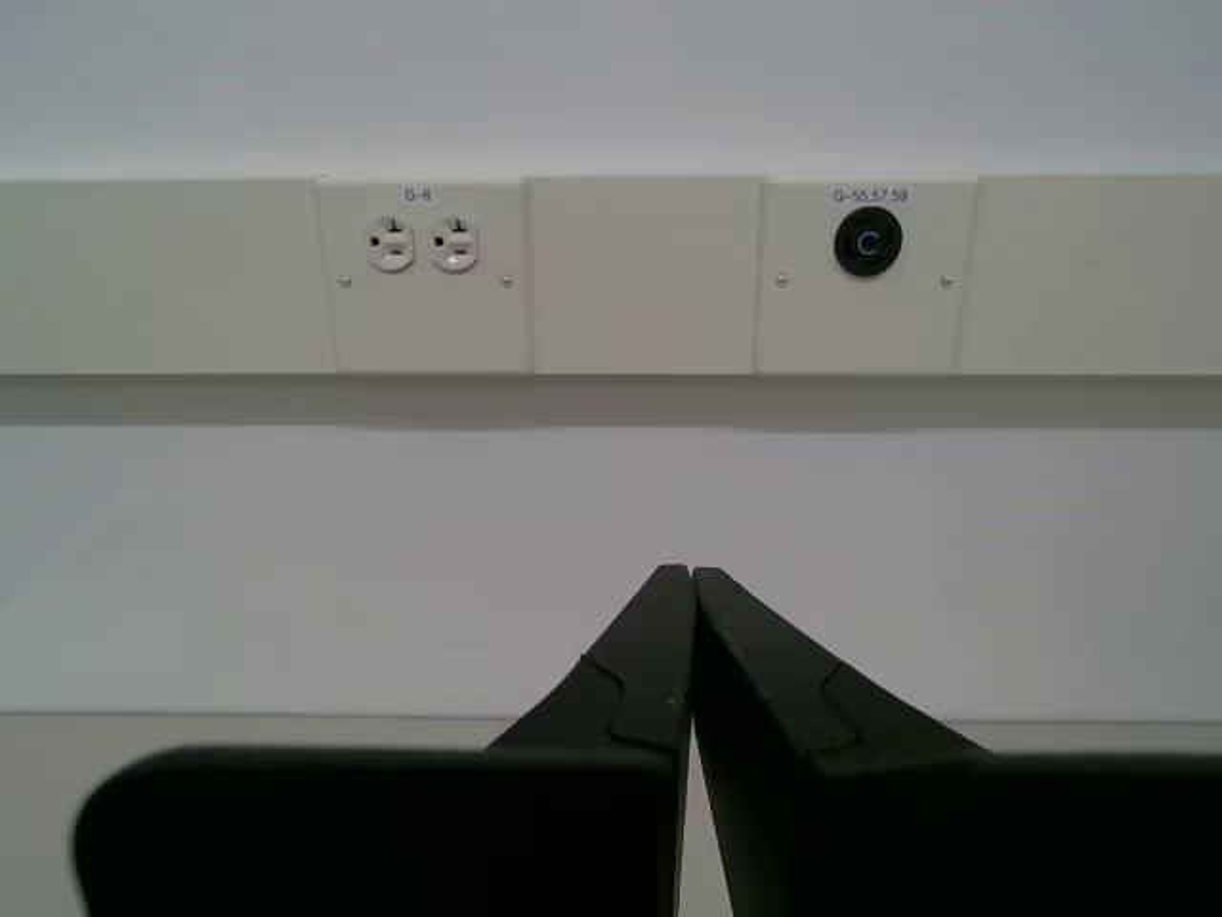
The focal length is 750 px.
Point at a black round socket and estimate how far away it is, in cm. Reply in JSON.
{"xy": [867, 237], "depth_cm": 38.9}
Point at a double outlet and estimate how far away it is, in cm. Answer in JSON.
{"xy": [392, 237], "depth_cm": 39.0}
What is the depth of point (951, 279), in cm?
39.8
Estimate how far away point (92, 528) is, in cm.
48.8
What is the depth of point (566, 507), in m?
0.48
